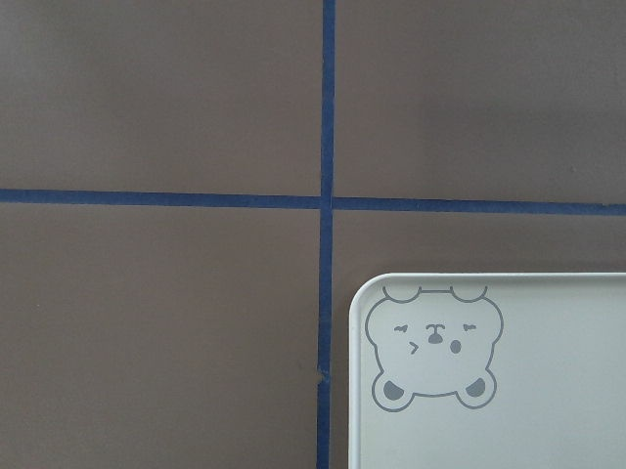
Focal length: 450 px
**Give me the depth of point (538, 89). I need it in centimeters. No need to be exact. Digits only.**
38

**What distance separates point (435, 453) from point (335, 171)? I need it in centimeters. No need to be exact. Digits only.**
24

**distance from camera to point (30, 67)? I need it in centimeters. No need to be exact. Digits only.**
34

